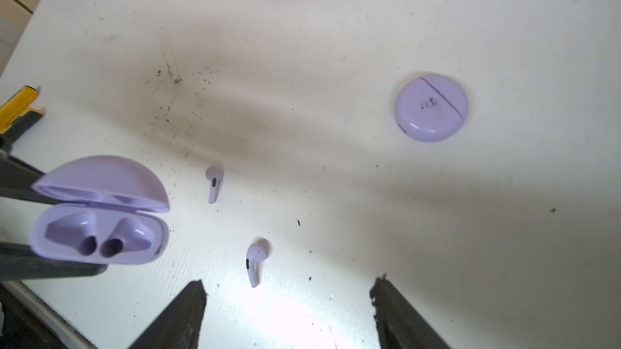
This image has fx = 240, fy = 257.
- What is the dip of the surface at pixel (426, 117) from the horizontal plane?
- 9°.
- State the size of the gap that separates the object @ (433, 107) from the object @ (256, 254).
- 14.2 centimetres.
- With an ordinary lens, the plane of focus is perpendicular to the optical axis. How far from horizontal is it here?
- 14°.
